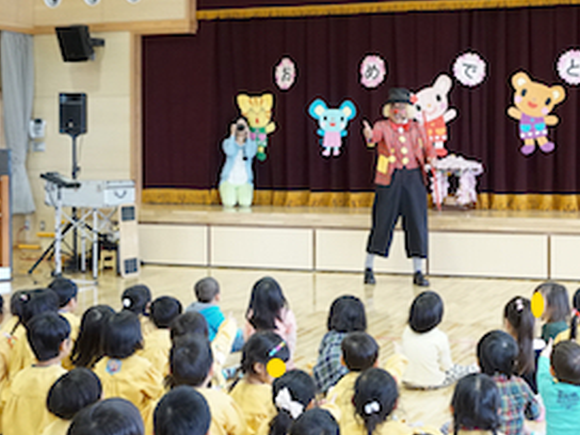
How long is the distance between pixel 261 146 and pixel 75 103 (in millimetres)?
2128

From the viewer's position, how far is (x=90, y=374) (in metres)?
2.79

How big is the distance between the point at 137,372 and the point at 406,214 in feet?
15.2

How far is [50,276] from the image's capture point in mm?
8680

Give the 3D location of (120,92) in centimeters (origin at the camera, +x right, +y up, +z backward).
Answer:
(-179, 133, -1051)

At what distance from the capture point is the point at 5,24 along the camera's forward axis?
34.3 ft

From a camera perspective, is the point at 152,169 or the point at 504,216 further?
the point at 152,169

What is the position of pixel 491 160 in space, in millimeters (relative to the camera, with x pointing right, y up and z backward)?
(2051, 580, -9492)

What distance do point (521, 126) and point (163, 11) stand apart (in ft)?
12.8

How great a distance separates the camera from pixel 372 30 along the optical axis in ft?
32.7

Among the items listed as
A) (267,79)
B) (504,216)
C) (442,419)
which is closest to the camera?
(442,419)

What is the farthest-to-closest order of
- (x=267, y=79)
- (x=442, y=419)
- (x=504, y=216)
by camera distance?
(x=267, y=79), (x=504, y=216), (x=442, y=419)

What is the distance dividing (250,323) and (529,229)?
4483 millimetres

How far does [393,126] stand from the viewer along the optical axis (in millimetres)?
7655

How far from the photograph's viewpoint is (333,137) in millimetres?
10126

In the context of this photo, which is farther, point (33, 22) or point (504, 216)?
point (33, 22)

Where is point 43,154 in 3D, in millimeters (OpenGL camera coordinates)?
(-2653, 683, -10800)

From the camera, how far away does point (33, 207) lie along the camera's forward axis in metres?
10.7

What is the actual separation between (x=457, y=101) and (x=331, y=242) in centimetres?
215

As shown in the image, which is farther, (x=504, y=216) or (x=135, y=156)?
(x=135, y=156)

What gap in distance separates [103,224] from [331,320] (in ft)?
19.1

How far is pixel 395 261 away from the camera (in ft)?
27.9

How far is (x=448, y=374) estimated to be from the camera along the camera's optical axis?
14.7 feet
